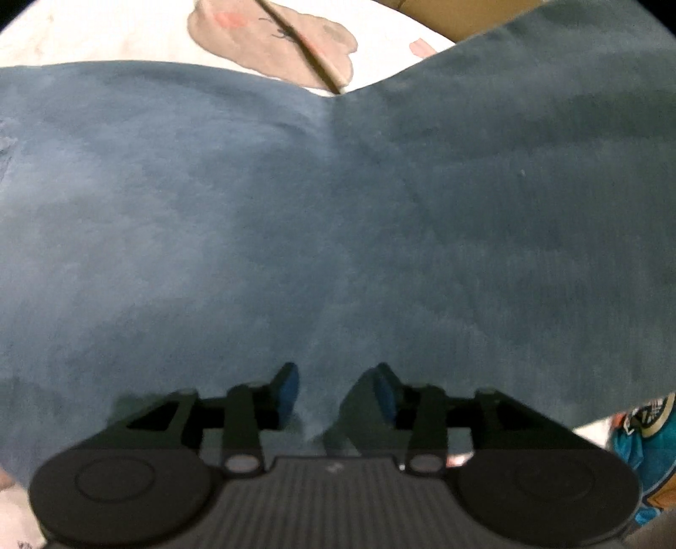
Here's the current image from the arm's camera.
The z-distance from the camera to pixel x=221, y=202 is 17 cm.
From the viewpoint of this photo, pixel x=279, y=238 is 18 cm away.
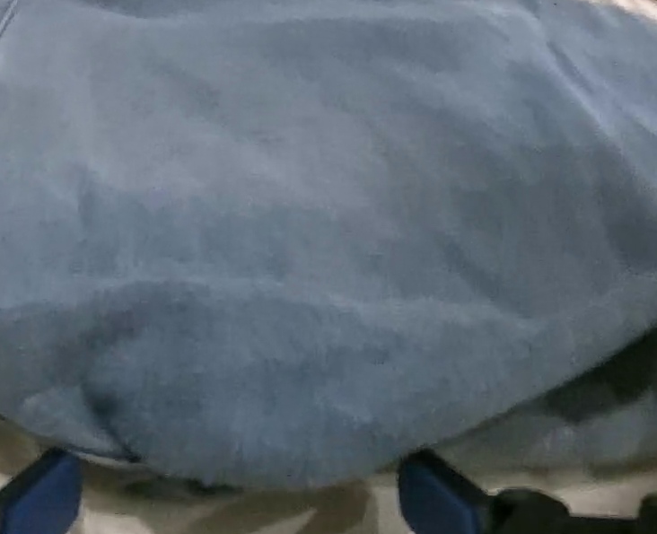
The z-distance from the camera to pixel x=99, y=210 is 20 cm.
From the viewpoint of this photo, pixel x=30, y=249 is 18 cm away.
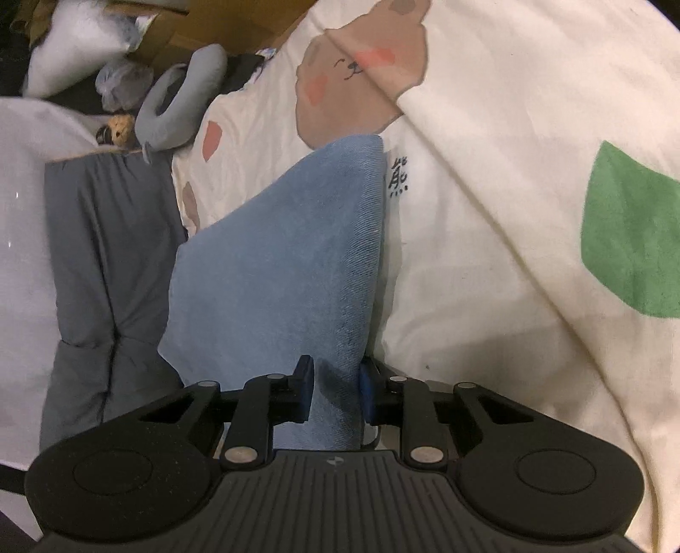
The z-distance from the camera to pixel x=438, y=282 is 14 cm.
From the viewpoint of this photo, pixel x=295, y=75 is 31 cm away.
